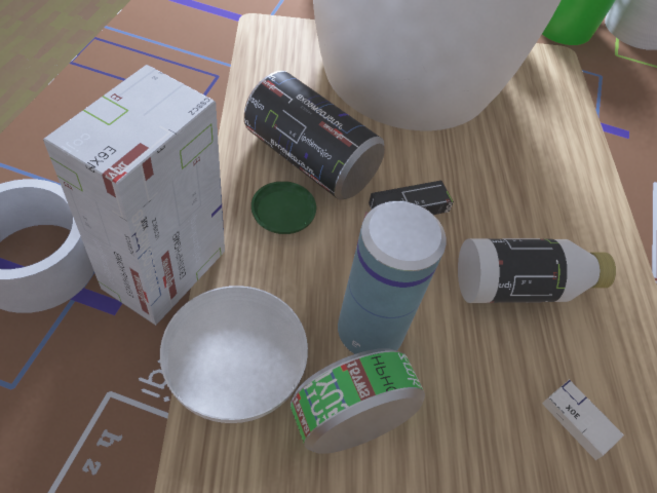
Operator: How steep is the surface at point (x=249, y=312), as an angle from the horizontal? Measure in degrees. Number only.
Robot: 0
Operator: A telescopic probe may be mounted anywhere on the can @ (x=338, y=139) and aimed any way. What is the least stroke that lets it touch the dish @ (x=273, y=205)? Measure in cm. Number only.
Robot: 1.0
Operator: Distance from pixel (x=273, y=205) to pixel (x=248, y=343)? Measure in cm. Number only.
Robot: 13.7
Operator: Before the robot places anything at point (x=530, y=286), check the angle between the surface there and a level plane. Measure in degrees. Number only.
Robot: 61
